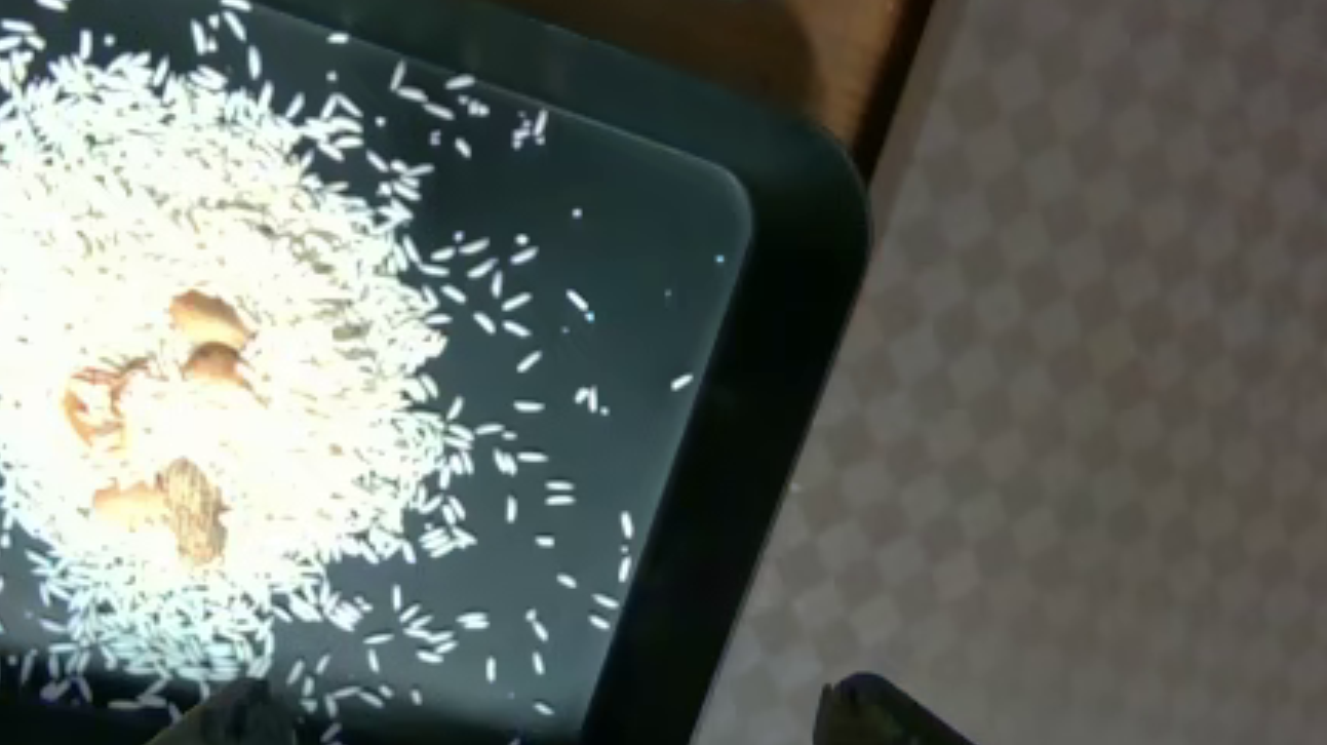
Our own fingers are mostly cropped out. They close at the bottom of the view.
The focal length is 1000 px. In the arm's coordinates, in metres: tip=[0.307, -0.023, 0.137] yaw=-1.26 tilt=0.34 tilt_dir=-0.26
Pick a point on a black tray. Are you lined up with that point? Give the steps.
Black tray: pixel (685, 201)
Where the gripper would land: (425, 416)
Error right in the picture: about 0.060 m
Error up in the picture: about 0.050 m
Picture right, in the arm's axes = (cos(yaw), sin(yaw)) = (cos(-1.26), sin(-1.26)) = (0.306, -0.952)
Picture up, in the arm's axes = (-sin(yaw), cos(yaw)) = (0.952, 0.306)
Move = error right * picture right + error up * picture up = 0.060 * (0.306, -0.952) + 0.050 * (0.952, 0.306) = (0.066, -0.042) m
Goal = tip + move = (0.307, -0.023) + (0.066, -0.042) = (0.373, -0.065) m
Length of the move = sqrt(0.066^2 + (-0.042)^2) = 0.078 m
Lined up (within 0.02 m)? 0.078 >= 0.02, so no
